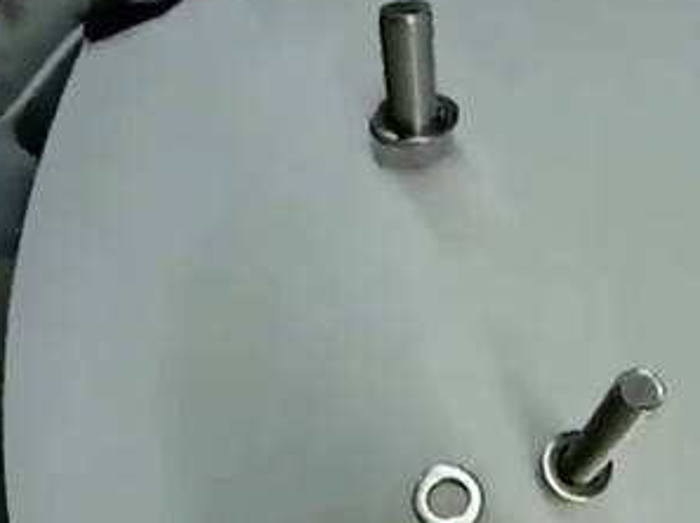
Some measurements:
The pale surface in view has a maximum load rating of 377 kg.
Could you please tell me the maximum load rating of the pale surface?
377 kg

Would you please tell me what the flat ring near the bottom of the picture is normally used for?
It looks like a washer, which is normally used to spread the load under a fastener.

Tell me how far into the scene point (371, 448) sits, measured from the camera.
5.2 in

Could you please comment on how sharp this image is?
The image is rather soft and slightly blurry, with little fine detail.

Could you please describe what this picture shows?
Two metal bolts stand head-down on a pale surface with a curved edge, with a metal ring like a washer lying near the bottom.

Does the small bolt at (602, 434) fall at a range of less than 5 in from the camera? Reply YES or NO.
YES

